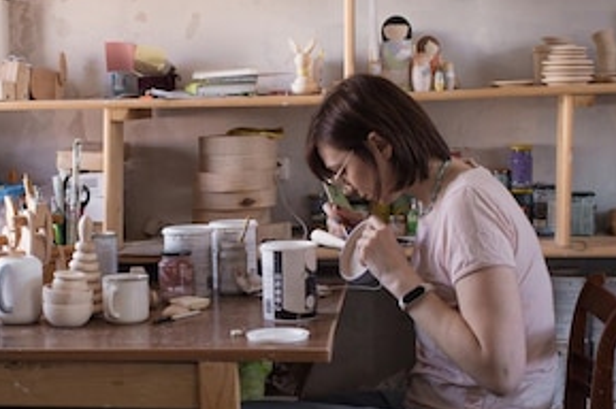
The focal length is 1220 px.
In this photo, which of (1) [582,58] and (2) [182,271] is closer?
(2) [182,271]

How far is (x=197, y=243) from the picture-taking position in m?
2.89

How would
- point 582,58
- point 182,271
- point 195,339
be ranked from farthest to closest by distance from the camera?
point 582,58 > point 182,271 > point 195,339

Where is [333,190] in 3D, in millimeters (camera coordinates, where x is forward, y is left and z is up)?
(3366, -69, 38)

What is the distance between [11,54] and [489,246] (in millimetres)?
2044

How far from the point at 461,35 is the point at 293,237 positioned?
31.4 inches

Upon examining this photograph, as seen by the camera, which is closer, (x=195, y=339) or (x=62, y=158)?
(x=195, y=339)

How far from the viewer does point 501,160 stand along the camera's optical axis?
12.2 feet

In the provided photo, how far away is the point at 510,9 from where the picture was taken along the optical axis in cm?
372

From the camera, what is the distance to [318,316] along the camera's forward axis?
2.64 m

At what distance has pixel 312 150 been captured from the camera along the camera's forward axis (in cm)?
260

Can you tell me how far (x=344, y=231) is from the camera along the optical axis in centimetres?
311

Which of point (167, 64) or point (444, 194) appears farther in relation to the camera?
point (167, 64)

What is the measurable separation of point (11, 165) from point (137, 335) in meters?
1.60

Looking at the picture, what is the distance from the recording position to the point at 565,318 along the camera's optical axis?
356 centimetres

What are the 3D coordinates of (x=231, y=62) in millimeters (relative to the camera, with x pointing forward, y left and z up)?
(3786, 239, 441)

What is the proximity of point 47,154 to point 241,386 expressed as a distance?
1504 mm

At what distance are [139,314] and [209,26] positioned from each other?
146 cm

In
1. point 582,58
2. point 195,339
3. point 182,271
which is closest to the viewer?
point 195,339

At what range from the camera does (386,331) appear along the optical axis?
3787 mm

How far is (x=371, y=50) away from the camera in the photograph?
3.67 m

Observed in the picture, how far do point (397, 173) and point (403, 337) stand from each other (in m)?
1.38

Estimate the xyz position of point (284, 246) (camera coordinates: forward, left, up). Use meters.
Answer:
(2.62, 0.05, -0.09)
